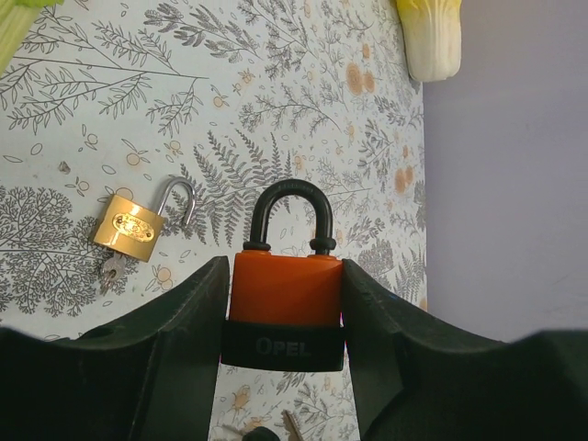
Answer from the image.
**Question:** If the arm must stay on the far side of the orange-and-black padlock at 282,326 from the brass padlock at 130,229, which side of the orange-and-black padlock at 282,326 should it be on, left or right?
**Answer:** right

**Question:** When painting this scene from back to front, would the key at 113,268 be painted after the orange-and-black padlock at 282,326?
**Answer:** no

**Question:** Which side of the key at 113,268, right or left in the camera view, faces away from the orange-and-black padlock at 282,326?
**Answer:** left

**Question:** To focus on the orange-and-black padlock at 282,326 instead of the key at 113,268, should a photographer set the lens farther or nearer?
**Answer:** nearer

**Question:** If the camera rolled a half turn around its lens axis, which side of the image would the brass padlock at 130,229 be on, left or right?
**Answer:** right

